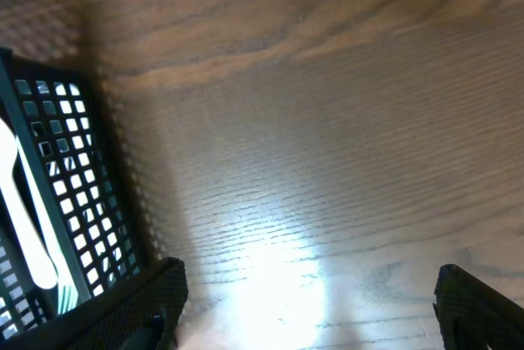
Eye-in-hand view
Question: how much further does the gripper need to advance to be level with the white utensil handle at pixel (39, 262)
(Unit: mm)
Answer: About 142 millimetres.

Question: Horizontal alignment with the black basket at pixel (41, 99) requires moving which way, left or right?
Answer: The black basket at pixel (41, 99)? left.

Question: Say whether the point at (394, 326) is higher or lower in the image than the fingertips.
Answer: In the image, the point at (394, 326) appears lower than the fingertips.

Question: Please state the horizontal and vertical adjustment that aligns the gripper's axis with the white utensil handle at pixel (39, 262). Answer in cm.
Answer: Move the gripper 22.8 centimetres left and 11.6 centimetres down.

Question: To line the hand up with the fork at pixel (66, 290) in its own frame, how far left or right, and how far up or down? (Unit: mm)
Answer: Aligning the claw with the fork at pixel (66, 290) in the gripper's frame takes 211 millimetres left and 143 millimetres down.

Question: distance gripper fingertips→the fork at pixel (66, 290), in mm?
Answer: Looks like 290 millimetres.

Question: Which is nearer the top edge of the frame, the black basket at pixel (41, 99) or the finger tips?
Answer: The black basket at pixel (41, 99) is nearer the top of the frame than the finger tips.

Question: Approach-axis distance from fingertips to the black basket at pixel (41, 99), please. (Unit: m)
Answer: Roughly 0.122 metres.

